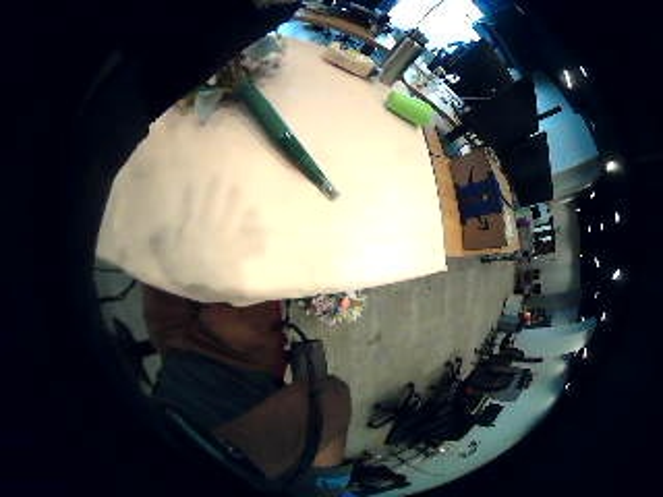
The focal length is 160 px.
[INFO] distance from camera to the surface at (193, 172) (centimeters): 17
[INFO] distance from camera to the surface at (280, 278) (centimeters): 23
[INFO] distance from camera to the surface at (237, 189) (centimeters): 20
[INFO] distance from camera to the surface at (417, 264) (centimeters): 35
[INFO] distance from camera to the surface at (270, 278) (centimeters): 22
